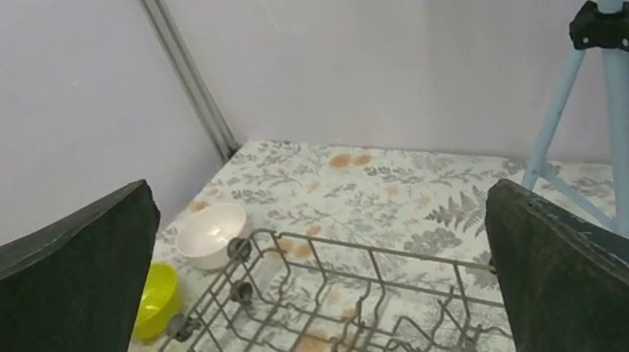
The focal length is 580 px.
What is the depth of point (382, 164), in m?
0.927
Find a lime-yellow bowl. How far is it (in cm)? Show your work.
Location: (160, 302)
Opposite edges: (152, 338), (170, 265)
Size in the image = √((170 - 152)² + (338 - 265)²) = 75 px
True size ≈ 9.8 cm
Distance from the camera = focal length · true size / size in the image = 580 · 9.8 / 75 = 75.8 cm
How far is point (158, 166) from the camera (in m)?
1.034
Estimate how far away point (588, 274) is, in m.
0.091
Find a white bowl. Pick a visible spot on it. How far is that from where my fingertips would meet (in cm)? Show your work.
Where the fingertips would meet: at (318, 193), depth ≈ 14.9 cm
White bowl: at (211, 226), depth ≈ 88.6 cm
Forward = object depth - fingertip depth = 88.6 - 14.9 = 73.7 cm
Right of the fingertips ≈ -16.8 cm
Down from the fingertips ≈ 14.0 cm
Total distance = √(forward² + right² + down²) = √(73.7² + (-16.8)² + 14.0²) = 76.9 cm
